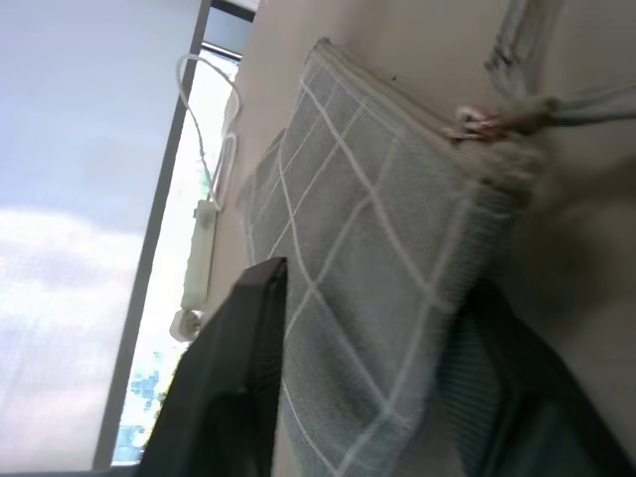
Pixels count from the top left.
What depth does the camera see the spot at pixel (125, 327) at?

771 millimeters.

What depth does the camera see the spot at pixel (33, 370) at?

695 millimeters.

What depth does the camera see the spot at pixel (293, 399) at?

134 millimeters.

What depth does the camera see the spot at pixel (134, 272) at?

822 millimeters.

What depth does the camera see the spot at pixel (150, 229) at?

862 millimeters.

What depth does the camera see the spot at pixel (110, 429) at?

697 millimeters.

